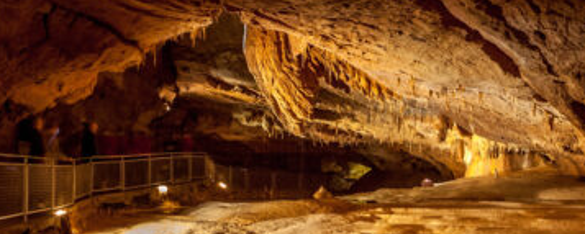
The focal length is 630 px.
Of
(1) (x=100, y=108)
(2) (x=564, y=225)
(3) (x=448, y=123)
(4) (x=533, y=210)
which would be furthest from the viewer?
(1) (x=100, y=108)

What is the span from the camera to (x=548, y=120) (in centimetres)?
1043

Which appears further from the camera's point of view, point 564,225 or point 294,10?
point 564,225

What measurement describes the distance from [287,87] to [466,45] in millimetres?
5066

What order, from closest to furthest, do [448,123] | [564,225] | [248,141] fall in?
[564,225] → [448,123] → [248,141]

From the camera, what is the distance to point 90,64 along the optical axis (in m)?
10.7

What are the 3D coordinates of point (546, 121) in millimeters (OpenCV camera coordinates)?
(4094, 83, 10579)

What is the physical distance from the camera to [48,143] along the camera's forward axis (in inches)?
546

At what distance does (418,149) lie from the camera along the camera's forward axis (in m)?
21.2

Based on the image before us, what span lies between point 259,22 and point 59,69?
4113mm

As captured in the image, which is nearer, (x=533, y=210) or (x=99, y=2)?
(x=99, y=2)

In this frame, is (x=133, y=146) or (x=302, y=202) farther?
(x=133, y=146)

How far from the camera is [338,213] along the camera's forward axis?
11.2 m

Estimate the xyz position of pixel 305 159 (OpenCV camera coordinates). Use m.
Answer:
(0.55, 1.87, 27.59)

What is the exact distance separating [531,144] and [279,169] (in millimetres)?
14707

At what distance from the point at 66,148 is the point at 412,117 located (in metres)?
9.00

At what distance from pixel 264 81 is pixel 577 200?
22.7ft

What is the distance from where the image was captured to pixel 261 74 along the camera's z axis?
12.2m

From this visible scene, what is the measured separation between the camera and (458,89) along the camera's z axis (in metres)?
10.0

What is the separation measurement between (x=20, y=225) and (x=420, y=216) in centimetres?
633

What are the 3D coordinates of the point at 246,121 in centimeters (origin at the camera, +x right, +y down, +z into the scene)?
(-151, 16, 2043)

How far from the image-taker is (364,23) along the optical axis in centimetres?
759

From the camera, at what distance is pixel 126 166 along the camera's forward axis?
13.8 metres
